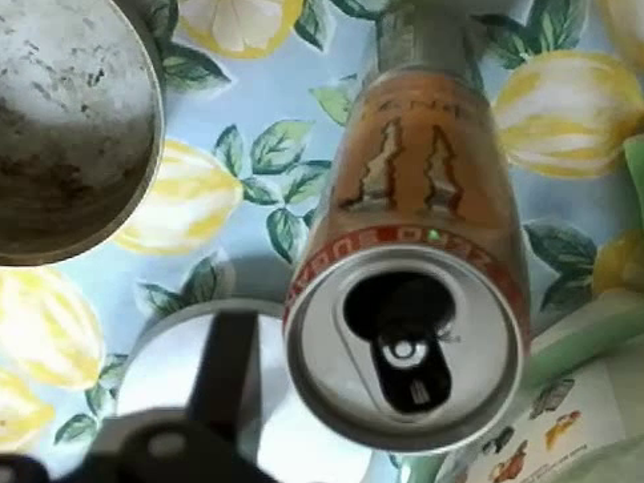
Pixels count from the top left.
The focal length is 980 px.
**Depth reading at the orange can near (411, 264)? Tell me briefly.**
Its depth is about 0.212 m.

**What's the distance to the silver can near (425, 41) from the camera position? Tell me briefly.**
It's about 0.404 m away.

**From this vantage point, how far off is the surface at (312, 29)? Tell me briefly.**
Roughly 0.497 m.

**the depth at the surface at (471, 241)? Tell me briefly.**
It's 0.217 m away.

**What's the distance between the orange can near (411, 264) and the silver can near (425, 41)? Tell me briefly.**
About 0.212 m.

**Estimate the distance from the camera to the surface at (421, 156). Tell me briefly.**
The camera is 0.261 m from the surface at (421, 156).

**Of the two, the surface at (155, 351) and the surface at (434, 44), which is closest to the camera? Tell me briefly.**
The surface at (434, 44) is the nearer one.

